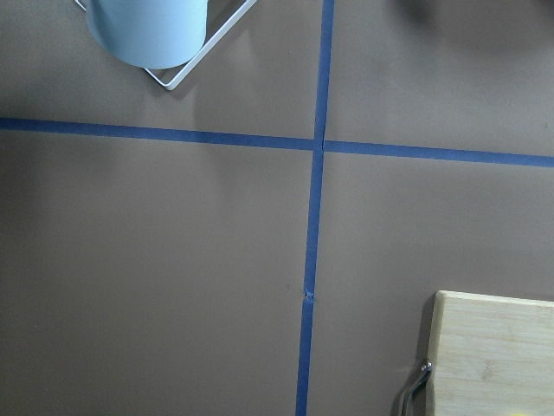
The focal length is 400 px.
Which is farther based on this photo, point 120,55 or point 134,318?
point 134,318

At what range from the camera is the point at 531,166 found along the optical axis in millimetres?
368

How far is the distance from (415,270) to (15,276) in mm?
357

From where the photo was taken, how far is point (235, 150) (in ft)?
1.171

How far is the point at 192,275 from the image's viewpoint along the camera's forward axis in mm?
359

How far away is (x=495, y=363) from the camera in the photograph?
0.356 meters

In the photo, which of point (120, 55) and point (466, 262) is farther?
point (466, 262)

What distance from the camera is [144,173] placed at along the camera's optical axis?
354 mm

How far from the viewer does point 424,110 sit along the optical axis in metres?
0.362

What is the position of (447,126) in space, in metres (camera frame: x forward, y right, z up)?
(0.364, 0.153, 0.076)

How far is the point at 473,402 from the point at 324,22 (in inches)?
14.28

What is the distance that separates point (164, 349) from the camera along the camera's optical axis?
360 mm

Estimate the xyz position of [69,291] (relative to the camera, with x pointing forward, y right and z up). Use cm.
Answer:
(35.5, -18.3, -7.2)

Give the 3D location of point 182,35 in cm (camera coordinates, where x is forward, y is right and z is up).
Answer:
(24.6, -5.8, 10.7)

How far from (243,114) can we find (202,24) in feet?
0.344

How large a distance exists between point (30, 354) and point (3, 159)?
0.173 m

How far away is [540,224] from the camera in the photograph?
1.212 ft

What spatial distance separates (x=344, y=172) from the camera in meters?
0.361

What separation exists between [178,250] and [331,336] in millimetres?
157

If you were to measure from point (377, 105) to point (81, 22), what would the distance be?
0.269 meters

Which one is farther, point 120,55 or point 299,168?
point 299,168
